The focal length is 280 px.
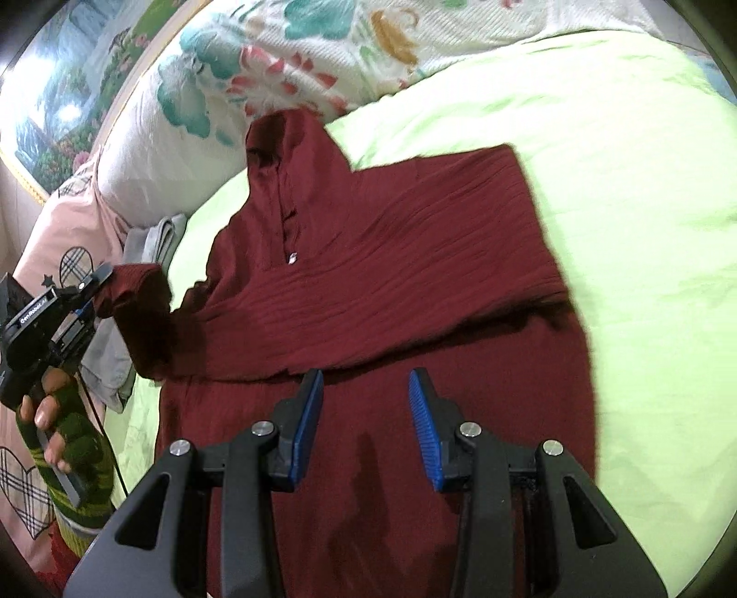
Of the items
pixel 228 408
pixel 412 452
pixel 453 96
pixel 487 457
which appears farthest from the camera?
pixel 453 96

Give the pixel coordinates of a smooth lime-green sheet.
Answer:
(622, 184)

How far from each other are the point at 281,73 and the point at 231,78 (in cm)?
9.6

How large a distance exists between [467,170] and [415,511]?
0.241 meters

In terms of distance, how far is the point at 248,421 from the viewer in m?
0.198

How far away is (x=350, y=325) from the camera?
0.192m

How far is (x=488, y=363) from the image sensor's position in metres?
0.125

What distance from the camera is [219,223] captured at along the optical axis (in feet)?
1.579

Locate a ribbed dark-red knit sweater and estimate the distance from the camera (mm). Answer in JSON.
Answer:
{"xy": [392, 285], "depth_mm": 190}

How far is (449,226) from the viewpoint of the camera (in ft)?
0.615

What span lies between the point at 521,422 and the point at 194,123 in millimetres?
668

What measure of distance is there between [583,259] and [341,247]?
0.641 feet

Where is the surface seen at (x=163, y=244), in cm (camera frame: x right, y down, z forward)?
(-48.5, -13.7, 54.6)

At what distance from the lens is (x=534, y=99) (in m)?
0.218

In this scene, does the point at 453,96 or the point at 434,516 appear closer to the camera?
the point at 434,516

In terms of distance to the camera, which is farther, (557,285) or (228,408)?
(228,408)

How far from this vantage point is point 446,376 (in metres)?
0.135

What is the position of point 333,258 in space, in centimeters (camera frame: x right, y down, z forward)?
(-2.8, -3.9, 24.9)

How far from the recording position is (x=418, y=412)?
0.095 metres
